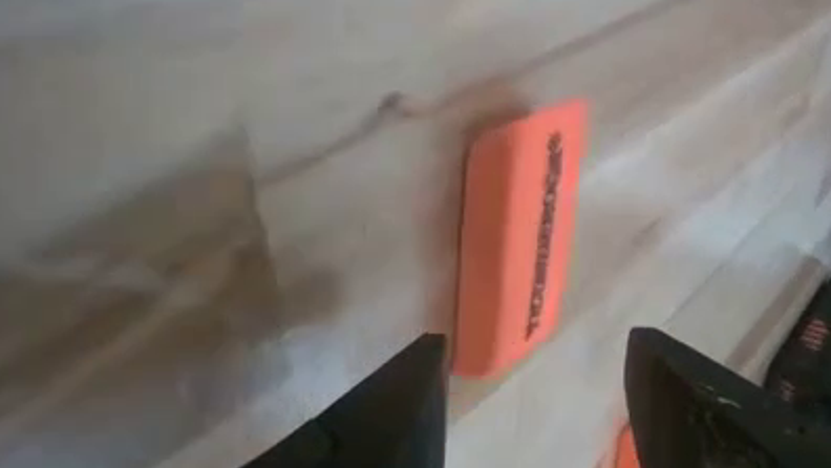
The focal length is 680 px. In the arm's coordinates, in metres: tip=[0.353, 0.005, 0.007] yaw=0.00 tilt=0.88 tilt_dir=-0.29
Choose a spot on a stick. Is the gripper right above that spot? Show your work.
Stick: at (521, 238)
Spot straight below the gripper: (473, 318)
Gap right in the image ≈ 0.010 m
Gap up in the image ≈ 0.012 m
Image right, in the arm's axes = (cos(yaw), sin(yaw)) = (cos(0.00), sin(0.00)) = (1.000, 0.000)
Image up, in the arm's axes = (-sin(yaw), cos(yaw)) = (0.000, 1.000)
Move = gap right * image right + gap up * image up = 0.010 * (1.000, 0.000) + 0.012 * (0.000, 1.000) = (0.010, 0.012) m
Target = tip + move = (0.353, 0.005) + (0.010, 0.012) = (0.363, 0.017) m
Length of the move = sqrt(0.010^2 + 0.012^2) = 0.016 m
Lined up (within 0.02 m)? 0.016 < 0.02, so yes
